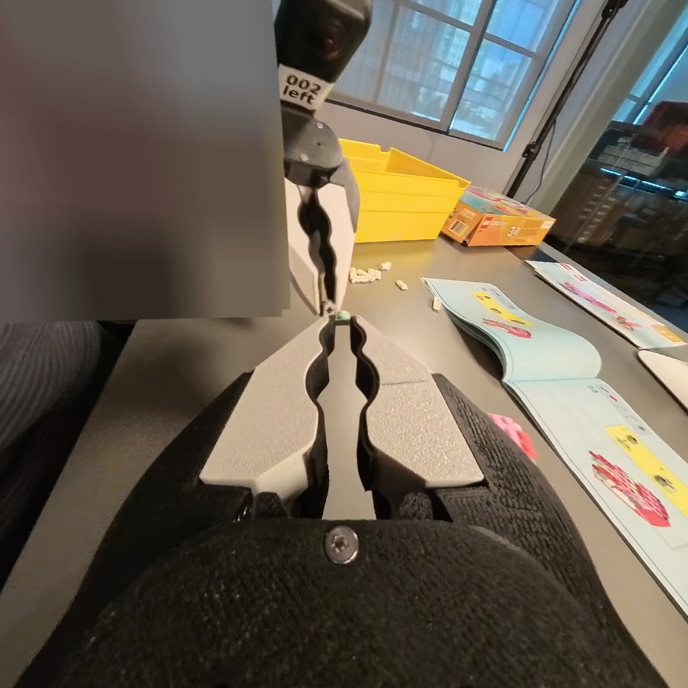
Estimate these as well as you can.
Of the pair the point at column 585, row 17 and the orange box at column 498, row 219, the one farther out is the point at column 585, row 17.
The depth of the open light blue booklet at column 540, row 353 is 28 centimetres.
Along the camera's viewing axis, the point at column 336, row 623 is 4 centimetres out.
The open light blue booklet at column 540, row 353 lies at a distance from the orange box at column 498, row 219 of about 35 centimetres.
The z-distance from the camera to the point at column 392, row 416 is 8 centimetres.
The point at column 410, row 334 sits 29 centimetres from the camera.
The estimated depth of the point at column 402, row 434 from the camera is 7 centimetres.
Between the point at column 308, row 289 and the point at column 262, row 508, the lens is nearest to the point at column 262, row 508.
